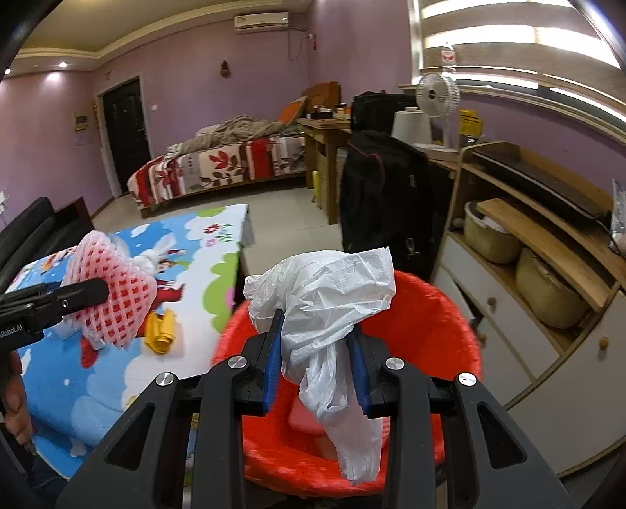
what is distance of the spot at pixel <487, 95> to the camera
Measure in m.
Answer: 0.545 metres
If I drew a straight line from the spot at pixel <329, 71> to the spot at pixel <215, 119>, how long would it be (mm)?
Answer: 1886 millimetres
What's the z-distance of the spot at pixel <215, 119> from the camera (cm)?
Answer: 295.5 centimetres
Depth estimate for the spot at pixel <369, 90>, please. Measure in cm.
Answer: 140.6 centimetres
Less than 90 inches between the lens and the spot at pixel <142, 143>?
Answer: No
